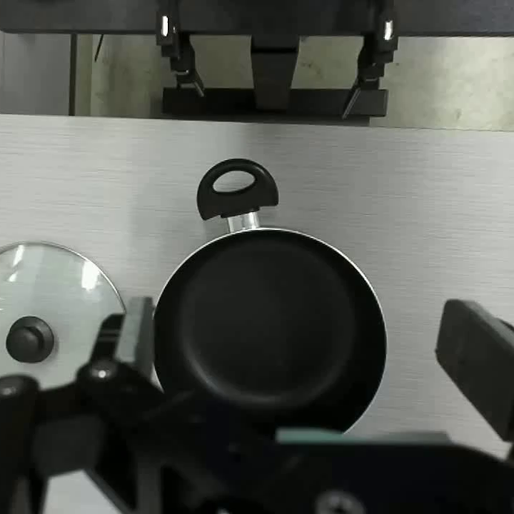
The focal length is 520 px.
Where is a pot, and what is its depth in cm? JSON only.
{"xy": [269, 323], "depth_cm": 63.3}
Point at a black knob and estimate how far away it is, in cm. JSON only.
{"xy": [31, 338], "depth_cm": 63.1}
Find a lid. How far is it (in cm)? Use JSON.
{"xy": [38, 298], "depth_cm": 69.4}
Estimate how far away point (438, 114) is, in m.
1.487
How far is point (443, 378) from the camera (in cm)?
62.5
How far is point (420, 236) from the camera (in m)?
0.614
